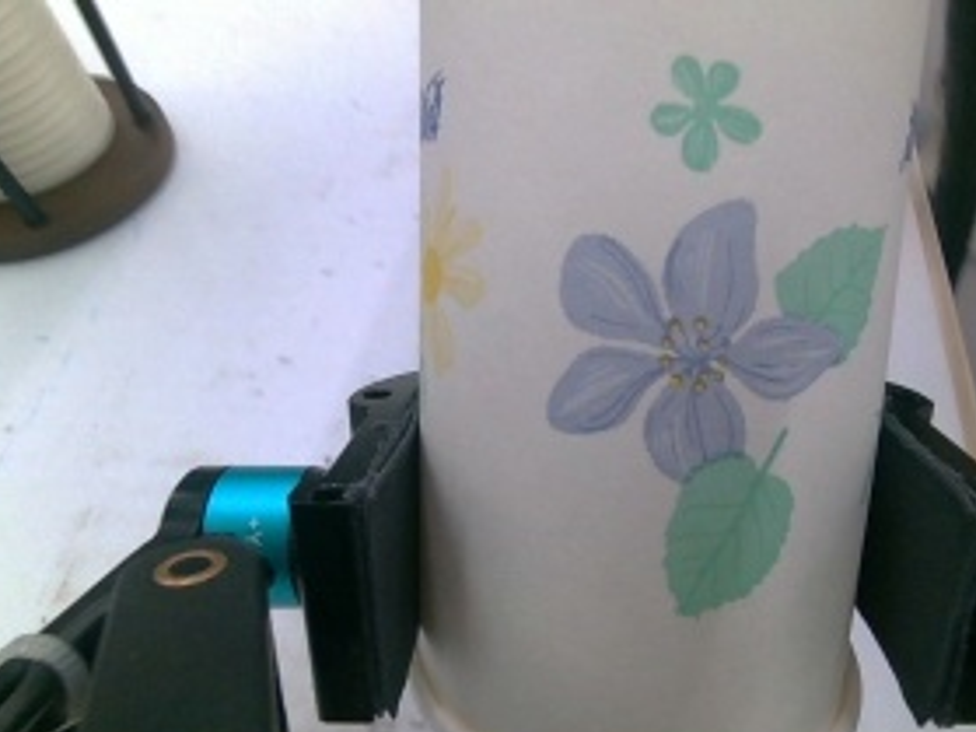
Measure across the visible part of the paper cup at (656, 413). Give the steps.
Actual size ≈ 5.0 cm
Opposite edges: (426, 412), (877, 415)
Apparent size = sqrt((877 - 426)^2 + (415 - 412)^2) = 451 px
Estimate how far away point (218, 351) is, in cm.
26.1
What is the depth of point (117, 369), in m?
0.257
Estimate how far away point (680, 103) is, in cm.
6.7
